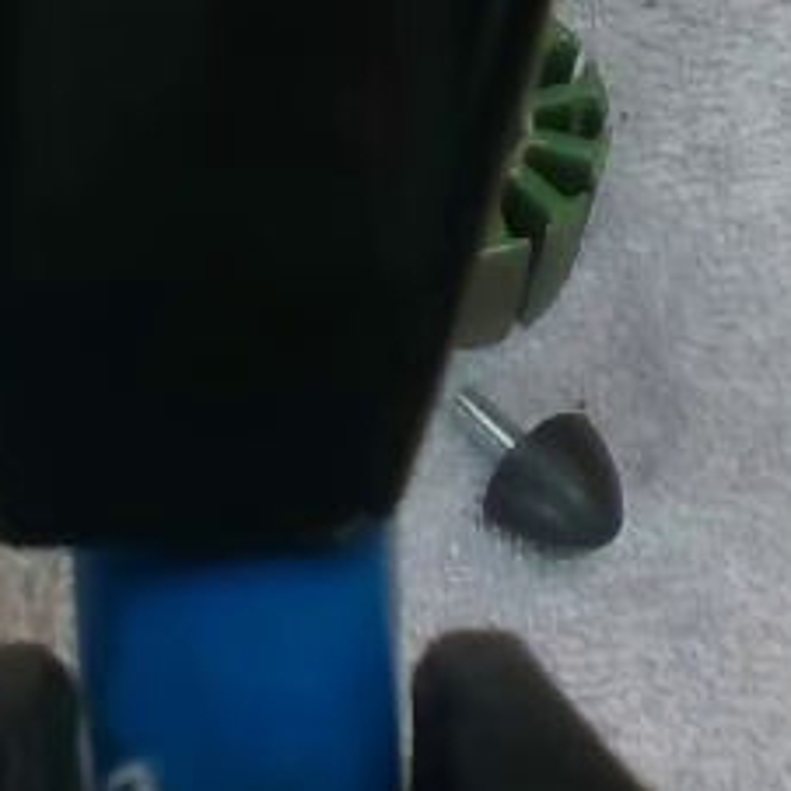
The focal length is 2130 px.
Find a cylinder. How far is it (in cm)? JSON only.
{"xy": [232, 677], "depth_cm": 9.3}
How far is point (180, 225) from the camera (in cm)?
8.8
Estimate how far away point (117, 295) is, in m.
0.090
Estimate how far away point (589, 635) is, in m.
0.299
